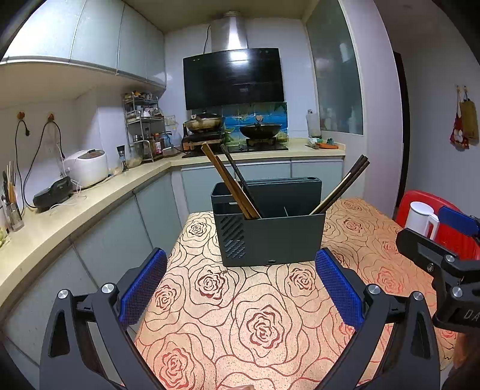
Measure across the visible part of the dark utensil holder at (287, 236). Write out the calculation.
Actual size ≈ 20.6 cm
Edge pixels: (215, 225), (324, 219)
Size in pixels = √((324 − 215)² + (225 − 219)²) = 109 px
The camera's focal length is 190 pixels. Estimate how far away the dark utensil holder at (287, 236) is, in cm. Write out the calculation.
Depth = focal length × actual size ÷ size in pixels = 190 × 20.6 ÷ 109 = 35.9 cm
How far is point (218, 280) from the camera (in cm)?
34.0
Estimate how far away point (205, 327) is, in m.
0.239
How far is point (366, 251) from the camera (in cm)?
35.1
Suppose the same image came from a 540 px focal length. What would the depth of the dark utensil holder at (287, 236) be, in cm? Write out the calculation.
Depth = focal length × actual size ÷ size in pixels = 540 × 20.6 ÷ 109 = 102.1 cm
